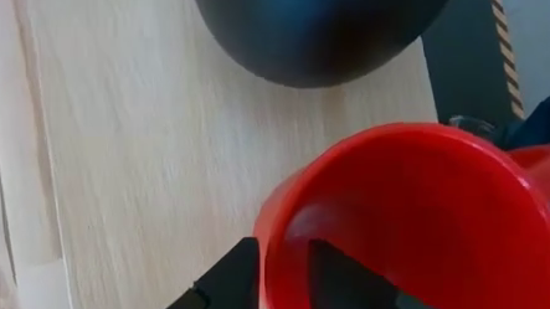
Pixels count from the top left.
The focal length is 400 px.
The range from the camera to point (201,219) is 0.193 m.
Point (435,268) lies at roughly 0.153 m from the camera.
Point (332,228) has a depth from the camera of 0.171 m.
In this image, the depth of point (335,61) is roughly 0.145 m.
